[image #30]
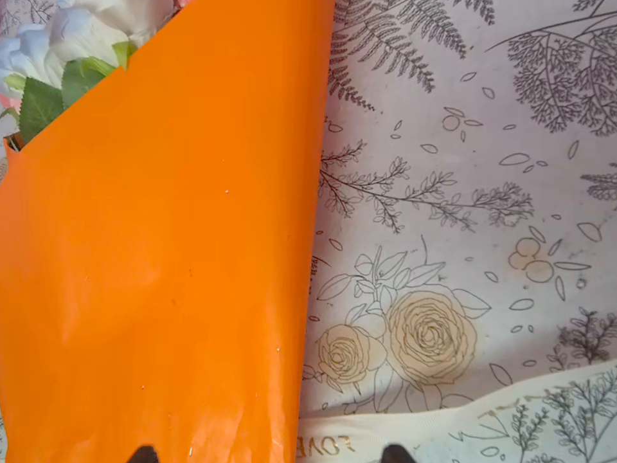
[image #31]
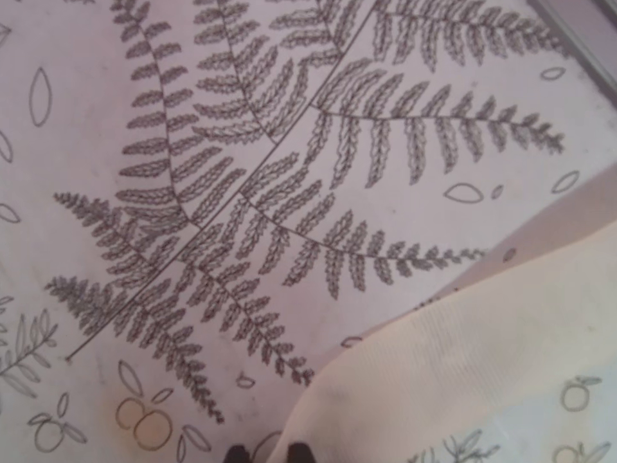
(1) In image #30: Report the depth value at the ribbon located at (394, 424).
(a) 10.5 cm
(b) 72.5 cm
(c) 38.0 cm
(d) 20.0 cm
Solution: d
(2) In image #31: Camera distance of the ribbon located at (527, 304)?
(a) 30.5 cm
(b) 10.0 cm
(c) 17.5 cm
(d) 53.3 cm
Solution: b
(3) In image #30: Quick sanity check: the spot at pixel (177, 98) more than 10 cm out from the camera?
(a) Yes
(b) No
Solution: a
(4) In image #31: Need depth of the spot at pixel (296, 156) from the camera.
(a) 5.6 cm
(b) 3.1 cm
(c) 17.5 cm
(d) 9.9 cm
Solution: d
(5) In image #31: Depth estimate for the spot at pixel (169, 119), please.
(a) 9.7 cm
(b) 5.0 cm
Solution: a
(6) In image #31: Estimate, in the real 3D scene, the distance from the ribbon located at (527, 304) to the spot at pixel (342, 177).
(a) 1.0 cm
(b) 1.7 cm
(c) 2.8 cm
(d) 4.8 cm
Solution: d
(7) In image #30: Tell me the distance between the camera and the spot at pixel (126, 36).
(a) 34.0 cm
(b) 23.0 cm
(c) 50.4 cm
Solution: b
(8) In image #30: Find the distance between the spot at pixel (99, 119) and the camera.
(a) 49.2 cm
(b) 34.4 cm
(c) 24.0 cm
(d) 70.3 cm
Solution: c
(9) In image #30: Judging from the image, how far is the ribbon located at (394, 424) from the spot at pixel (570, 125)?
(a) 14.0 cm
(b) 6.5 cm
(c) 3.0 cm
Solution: a
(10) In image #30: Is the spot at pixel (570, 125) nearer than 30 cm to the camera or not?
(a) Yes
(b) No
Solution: a
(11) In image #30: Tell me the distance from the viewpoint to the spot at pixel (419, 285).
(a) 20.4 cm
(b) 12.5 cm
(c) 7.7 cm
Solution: a
